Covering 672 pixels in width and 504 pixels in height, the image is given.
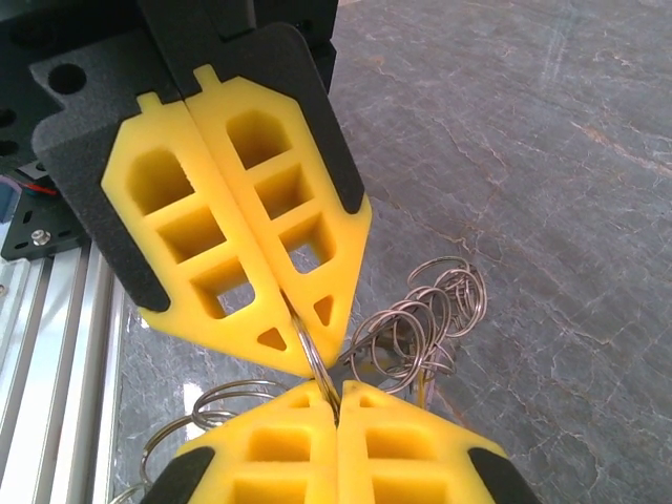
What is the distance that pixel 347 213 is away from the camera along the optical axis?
0.090 metres

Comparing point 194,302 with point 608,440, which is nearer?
point 194,302

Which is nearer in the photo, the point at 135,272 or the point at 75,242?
the point at 135,272

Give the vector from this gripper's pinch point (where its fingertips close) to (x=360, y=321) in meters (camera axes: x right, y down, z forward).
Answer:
(0.013, 0.011, 0.167)

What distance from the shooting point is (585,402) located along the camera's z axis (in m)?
0.214

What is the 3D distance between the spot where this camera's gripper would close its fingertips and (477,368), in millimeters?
163

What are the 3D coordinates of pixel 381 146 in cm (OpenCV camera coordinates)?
(3.7, -9.1, 36.6)

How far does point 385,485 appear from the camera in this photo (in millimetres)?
58

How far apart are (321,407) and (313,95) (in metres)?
0.063

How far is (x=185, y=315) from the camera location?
8.1 centimetres

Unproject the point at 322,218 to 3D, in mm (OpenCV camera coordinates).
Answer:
(-4, -6, 89)

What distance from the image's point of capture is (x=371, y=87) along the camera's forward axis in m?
0.428

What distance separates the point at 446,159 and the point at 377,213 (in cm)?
8.3

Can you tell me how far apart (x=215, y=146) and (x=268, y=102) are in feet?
0.046

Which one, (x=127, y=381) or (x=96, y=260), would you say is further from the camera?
(x=96, y=260)

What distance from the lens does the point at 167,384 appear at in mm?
250

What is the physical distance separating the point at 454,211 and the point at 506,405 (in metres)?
0.144

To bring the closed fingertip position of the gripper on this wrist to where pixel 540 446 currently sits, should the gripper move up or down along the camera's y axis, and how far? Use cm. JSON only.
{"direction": "down", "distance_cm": 6.4}

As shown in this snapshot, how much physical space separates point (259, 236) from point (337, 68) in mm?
428

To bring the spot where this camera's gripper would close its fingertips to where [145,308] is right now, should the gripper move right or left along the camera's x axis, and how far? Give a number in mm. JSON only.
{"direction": "left", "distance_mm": 38}

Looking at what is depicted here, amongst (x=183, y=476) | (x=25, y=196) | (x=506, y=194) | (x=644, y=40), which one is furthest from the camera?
(x=644, y=40)

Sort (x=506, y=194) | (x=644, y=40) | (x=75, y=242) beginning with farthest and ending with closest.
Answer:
(x=644, y=40)
(x=75, y=242)
(x=506, y=194)

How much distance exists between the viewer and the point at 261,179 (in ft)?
0.275

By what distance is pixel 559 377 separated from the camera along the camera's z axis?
0.224 meters

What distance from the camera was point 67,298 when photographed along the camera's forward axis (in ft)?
1.000

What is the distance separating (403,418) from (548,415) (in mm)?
179

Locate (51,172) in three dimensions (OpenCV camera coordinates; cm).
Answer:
(-5.2, -1.4, 7.3)
